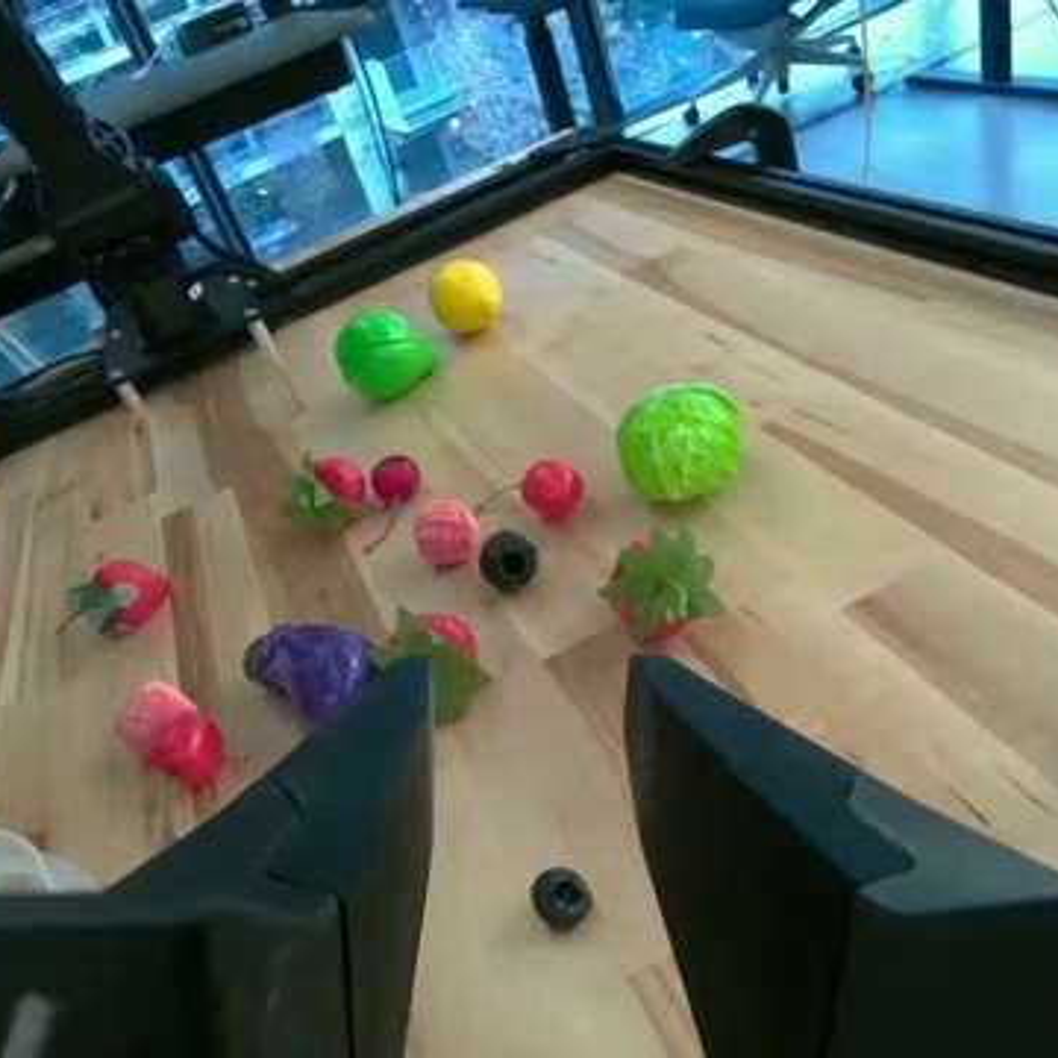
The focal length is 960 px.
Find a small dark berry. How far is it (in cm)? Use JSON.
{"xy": [506, 559], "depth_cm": 36.7}
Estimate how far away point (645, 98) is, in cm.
344.8
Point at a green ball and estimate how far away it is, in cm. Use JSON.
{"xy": [683, 427], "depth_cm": 36.0}
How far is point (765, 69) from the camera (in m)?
3.377
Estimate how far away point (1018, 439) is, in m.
0.343
